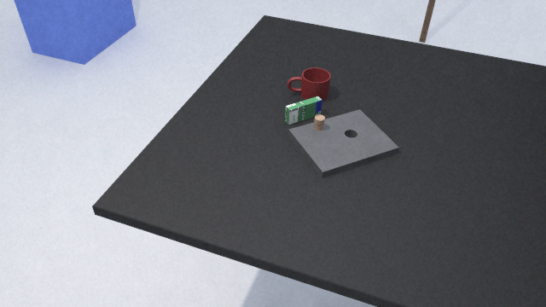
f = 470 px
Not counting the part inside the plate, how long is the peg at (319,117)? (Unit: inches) 1.2 inches.
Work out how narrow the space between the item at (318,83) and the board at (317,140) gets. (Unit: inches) 3.6 inches.
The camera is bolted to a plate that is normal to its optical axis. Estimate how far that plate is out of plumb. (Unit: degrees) 41 degrees.
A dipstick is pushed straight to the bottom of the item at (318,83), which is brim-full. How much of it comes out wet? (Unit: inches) 2.3 inches.
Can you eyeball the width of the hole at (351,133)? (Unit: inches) 1.3 inches.
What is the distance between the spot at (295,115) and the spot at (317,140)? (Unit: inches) 4.1 inches.
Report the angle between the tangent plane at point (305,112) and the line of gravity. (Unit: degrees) 0 degrees.
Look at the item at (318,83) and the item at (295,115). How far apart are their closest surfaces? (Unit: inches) 1.5 inches.
